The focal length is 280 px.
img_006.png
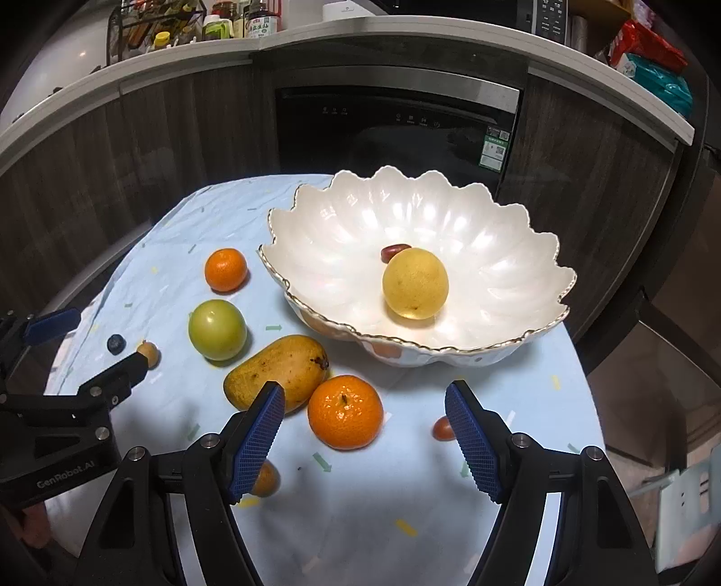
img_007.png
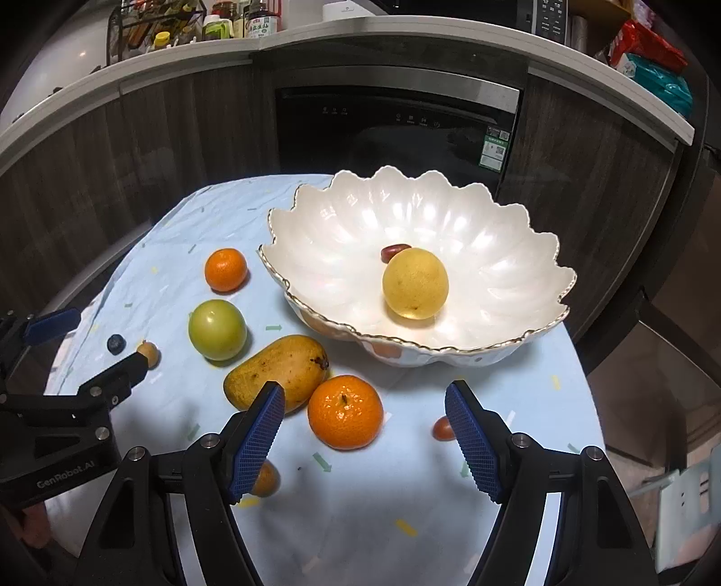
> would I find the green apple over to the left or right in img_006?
left
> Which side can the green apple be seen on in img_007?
left
